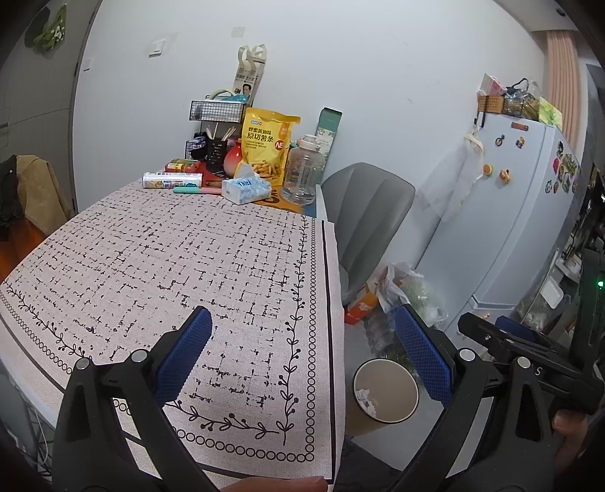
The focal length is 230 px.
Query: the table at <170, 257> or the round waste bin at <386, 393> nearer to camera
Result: the table
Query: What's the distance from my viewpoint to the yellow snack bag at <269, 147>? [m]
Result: 0.779m
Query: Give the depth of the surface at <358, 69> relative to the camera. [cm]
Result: 84.2cm
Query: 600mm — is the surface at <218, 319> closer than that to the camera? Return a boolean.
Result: true
